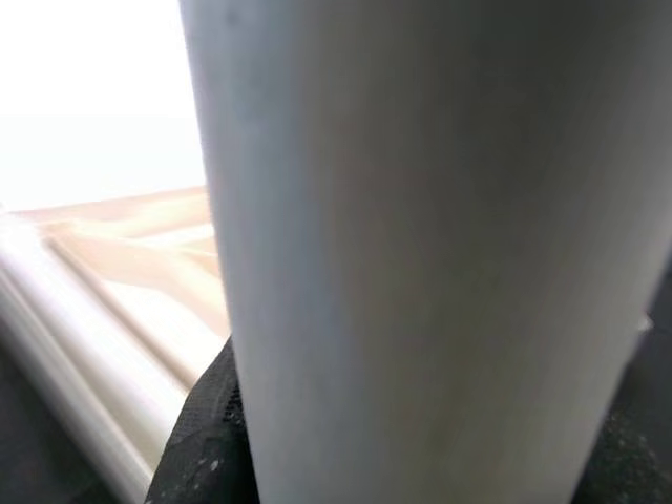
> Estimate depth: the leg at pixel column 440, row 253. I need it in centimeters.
About 4.7 centimeters from the camera.
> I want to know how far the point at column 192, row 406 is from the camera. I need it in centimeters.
6.5 centimeters or so.
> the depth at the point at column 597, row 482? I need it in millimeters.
Roughly 61 millimeters from the viewpoint.
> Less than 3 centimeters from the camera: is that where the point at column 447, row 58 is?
No
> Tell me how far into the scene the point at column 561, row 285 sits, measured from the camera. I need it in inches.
2.0 inches from the camera.
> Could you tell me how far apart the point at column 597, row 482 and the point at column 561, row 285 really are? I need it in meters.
Just about 0.034 meters.
